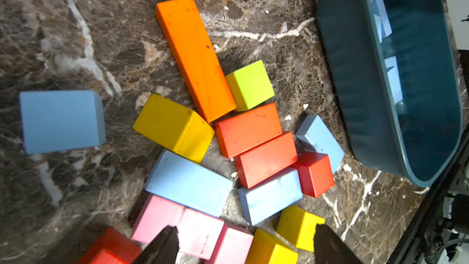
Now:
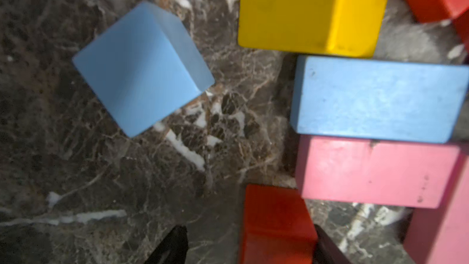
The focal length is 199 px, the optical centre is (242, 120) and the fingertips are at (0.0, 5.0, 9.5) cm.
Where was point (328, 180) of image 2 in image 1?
[154, 227]
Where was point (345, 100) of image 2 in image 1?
[177, 179]
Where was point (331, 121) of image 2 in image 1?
[167, 189]
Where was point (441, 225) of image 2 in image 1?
out of view
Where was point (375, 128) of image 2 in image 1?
[188, 199]
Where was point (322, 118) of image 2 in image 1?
[163, 185]
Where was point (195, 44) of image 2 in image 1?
[103, 115]
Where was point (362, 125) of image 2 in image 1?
[182, 196]
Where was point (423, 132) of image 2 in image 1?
[209, 208]
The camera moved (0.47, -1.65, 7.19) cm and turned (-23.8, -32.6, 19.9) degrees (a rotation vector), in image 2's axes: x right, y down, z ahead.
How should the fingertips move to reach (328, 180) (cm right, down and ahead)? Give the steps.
Match in image 1: (154, 227)
Lens distortion: small, but non-square pixels can throw off triangulation
Depth by eye: about 8.5 cm
Right of the camera: about 3.7 cm
Down from the camera: about 2.4 cm
From the fingertips = (right, down, depth) - fingertips = (3.7, 2.4, 8.5) - (0.0, 5.0, 9.5) = (3.7, -2.6, -1.0) cm
Would closing now pinch that exact spot? no
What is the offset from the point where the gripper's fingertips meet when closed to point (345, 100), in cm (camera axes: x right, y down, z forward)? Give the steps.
Match in image 1: (177, 179)
Lens distortion: small, but non-square pixels can throw off triangulation
Depth by eye: about 7.5 cm
Right of the camera = (x - centre x) * depth / focal length = (345 - 242) * 7.5 / 199 = 3.9 cm
Down from the camera = (y - centre y) * depth / focal length = (100 - 120) * 7.5 / 199 = -0.8 cm
From the fingertips = (right, down, depth) - fingertips = (3.9, -0.8, 7.5) - (0.0, 5.0, 9.5) = (3.9, -5.8, -2.0) cm
Would closing now pinch that exact spot? no
